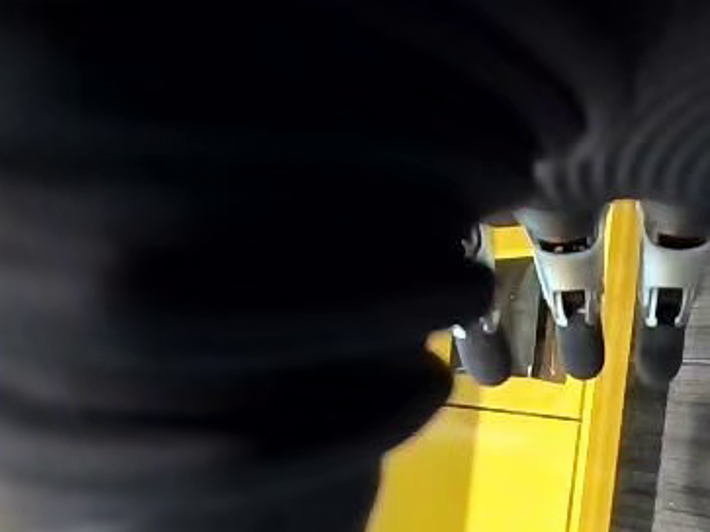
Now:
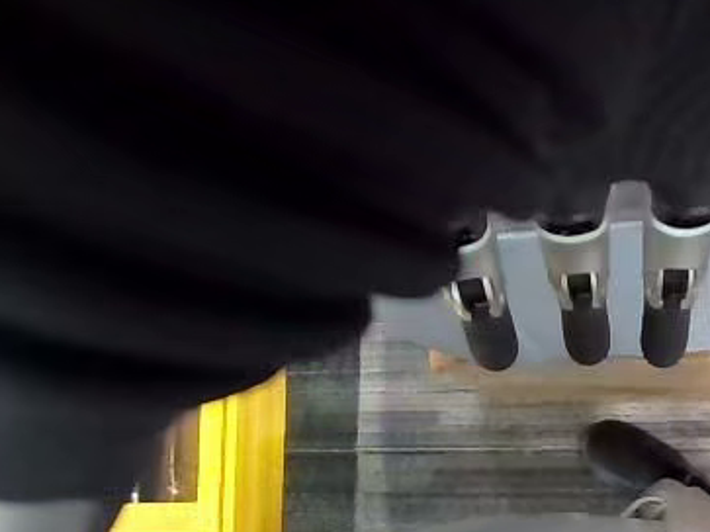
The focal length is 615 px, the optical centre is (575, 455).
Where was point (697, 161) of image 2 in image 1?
on the gripper
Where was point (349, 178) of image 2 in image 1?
on the gripper
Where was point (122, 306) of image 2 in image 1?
on the gripper
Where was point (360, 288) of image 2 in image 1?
on the gripper
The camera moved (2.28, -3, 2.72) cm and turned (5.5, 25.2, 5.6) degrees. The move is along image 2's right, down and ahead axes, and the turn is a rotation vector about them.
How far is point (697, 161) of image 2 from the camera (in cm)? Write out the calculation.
Same point in image 1: it moves with the camera, so can't triangulate
Depth by eye ~ 8.7 cm
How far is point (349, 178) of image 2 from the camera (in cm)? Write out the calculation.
Same point in image 1: it moves with the camera, so can't triangulate
Depth by eye ~ 6.6 cm
